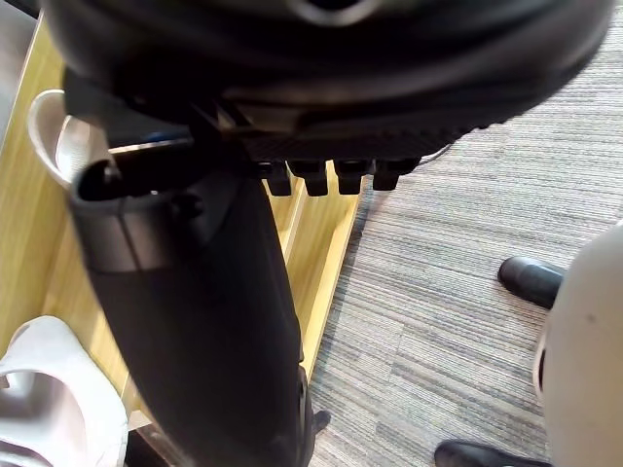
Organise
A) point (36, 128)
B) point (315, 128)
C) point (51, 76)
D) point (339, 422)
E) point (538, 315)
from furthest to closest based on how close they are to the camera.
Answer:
point (339, 422) → point (538, 315) → point (51, 76) → point (36, 128) → point (315, 128)

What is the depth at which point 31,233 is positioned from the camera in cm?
33.2

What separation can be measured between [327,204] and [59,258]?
1.308 ft

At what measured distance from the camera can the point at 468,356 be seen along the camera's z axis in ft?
1.717

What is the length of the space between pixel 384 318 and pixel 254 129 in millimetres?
603

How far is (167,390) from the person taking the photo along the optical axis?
5.0 centimetres

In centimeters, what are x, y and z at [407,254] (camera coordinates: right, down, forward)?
(18.3, 3.4, 60.3)

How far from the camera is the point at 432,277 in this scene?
57.2cm

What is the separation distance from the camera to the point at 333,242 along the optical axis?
57.8 centimetres

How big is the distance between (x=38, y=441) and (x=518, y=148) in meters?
0.771

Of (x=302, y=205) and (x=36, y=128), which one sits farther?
(x=302, y=205)

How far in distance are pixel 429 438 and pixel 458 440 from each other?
0.158 ft

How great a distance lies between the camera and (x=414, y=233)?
1.976 ft

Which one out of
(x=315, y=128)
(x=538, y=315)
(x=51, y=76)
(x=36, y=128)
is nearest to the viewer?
(x=315, y=128)

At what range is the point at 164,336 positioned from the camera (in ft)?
0.151

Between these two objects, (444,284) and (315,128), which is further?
(444,284)

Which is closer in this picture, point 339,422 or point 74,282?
point 74,282

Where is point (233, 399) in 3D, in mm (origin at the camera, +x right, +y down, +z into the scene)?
(-16, 30, 54)

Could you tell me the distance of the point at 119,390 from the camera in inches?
10.09

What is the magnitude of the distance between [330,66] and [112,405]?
317mm

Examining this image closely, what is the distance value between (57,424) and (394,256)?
550mm

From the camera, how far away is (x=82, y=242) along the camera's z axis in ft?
0.139

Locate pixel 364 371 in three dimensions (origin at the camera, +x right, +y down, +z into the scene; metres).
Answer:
(0.096, 0.279, 0.611)
